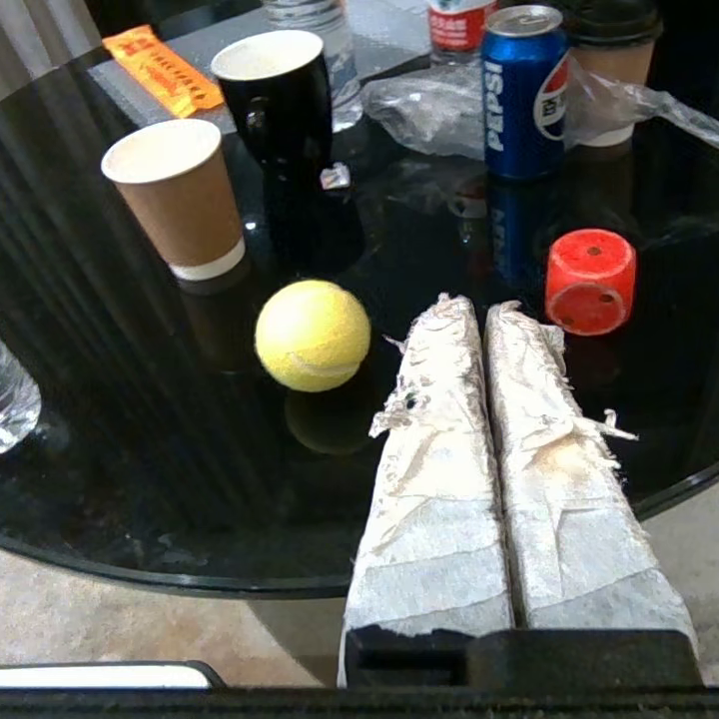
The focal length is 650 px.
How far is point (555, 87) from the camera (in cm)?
47.0
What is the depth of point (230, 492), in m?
0.349
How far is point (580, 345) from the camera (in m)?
0.396
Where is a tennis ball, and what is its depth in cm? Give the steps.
Location: (313, 321)
Edges: (282, 384), (341, 288)
Size in pixels = sqrt((341 - 282)^2 + (384 - 288)^2) = 113 px
True size ≈ 6.4 cm
Distance = focal length * true size / size in pixels = 650 * 6.4 / 113 = 36.8 cm
